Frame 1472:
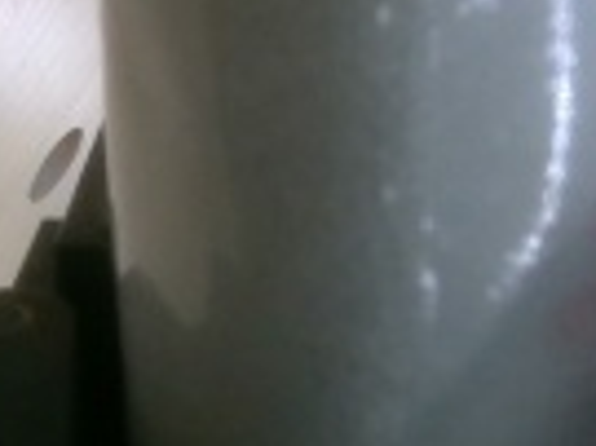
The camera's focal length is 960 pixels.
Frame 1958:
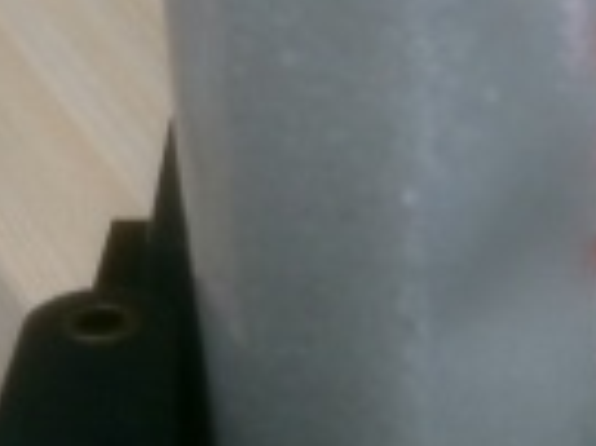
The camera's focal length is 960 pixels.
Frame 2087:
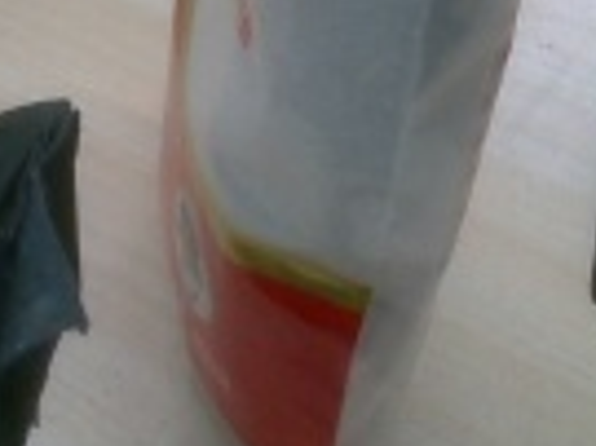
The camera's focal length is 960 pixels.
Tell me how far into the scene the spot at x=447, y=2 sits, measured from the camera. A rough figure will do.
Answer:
I'd say 9 centimeters.
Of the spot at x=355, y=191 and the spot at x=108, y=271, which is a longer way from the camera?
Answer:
That would be the spot at x=108, y=271.
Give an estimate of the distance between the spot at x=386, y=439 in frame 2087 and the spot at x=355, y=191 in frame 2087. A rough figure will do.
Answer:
Around 9 centimeters.
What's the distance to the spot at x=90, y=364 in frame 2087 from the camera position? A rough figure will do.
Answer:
Looks like 19 centimeters.
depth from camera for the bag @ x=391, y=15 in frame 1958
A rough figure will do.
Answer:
6 centimeters.
